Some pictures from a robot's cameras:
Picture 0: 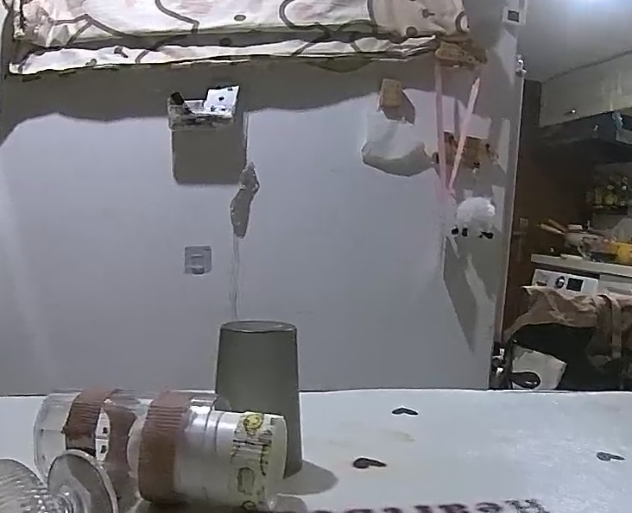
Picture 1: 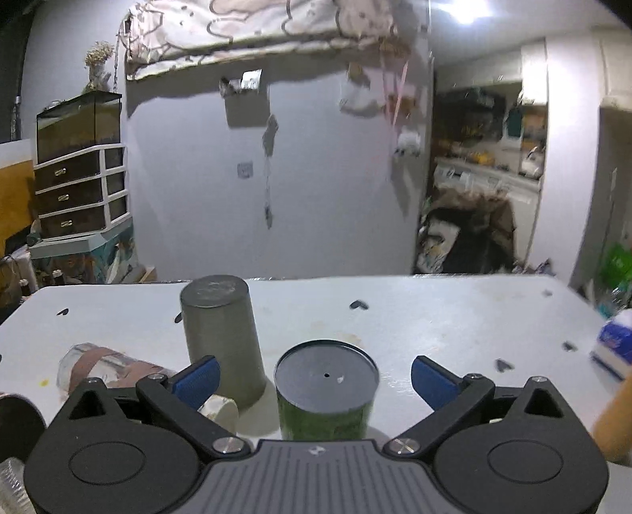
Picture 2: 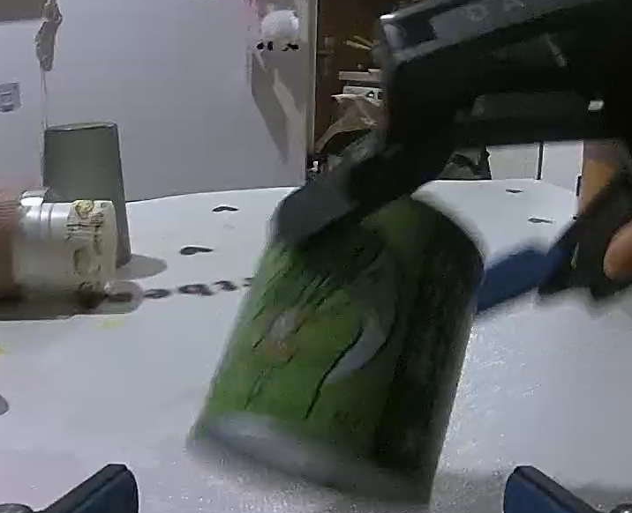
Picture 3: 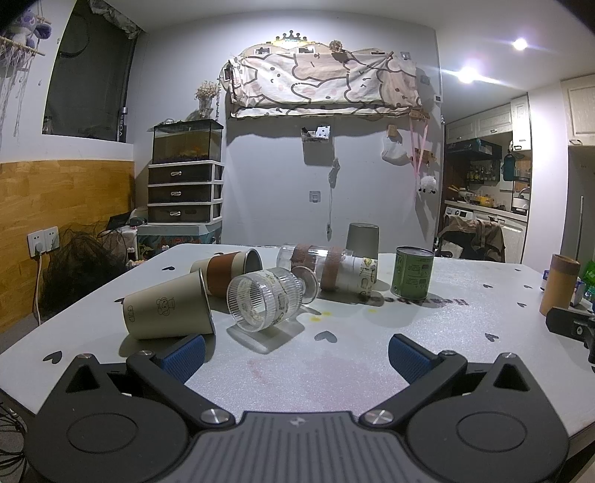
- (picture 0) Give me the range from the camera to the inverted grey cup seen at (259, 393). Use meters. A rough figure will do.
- 0.5 metres.
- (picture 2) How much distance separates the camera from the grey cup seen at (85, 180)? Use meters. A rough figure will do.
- 0.5 metres.
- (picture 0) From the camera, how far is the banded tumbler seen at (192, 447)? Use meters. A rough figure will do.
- 0.4 metres.
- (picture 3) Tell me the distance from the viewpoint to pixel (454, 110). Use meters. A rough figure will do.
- 2.4 metres.
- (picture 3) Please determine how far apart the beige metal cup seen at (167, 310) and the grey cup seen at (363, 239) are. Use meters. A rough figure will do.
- 0.4 metres.
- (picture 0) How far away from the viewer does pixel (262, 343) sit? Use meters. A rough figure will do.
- 0.5 metres.
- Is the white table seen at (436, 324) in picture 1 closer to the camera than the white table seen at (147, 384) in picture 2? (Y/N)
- N.
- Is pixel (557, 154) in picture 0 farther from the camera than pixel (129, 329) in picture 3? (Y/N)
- Y.
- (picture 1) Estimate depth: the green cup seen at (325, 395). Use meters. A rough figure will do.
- 0.2 metres.
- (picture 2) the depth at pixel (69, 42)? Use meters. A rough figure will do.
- 1.2 metres.
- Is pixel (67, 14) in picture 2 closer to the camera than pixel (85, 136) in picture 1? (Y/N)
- N.
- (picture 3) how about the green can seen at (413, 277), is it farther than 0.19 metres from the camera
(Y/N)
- Y.
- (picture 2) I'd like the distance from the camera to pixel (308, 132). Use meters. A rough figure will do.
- 1.5 metres.
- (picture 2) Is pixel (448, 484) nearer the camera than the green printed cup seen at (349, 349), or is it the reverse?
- The green printed cup seen at (349, 349).
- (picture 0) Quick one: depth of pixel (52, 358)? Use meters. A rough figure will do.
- 1.3 metres.
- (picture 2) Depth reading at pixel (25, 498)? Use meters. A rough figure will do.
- 0.2 metres.
